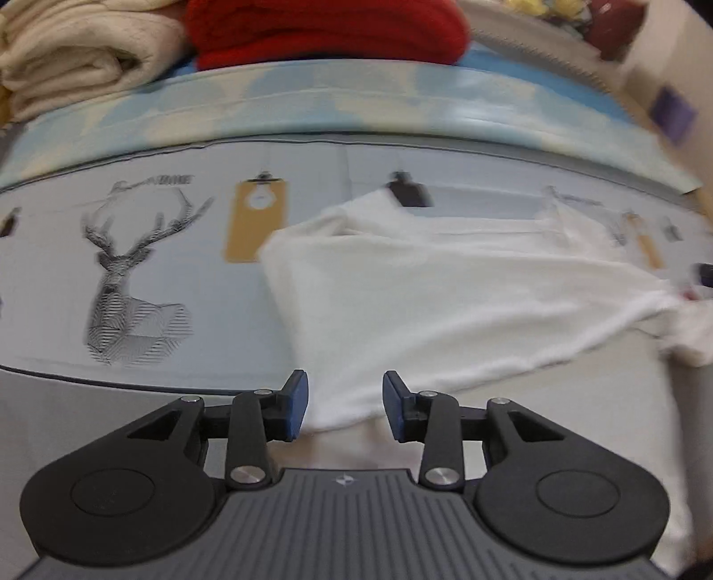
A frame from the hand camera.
Query: Tell me the distance from the camera to point (530,169). Answer in centimetres.
Result: It's roughly 43.3 cm from the lens.
Query: Point (190,114) and point (424,407): distance in centimetres?
Result: It's about 53.6 cm.
Query: Judging by depth only, is point (320,449) nearer to the viewer than point (148,54)? Return a boolean.
Result: true
Query: Okay, point (85,200) versus point (95,391): which one's closer to the camera?
Result: Point (95,391), it seems.
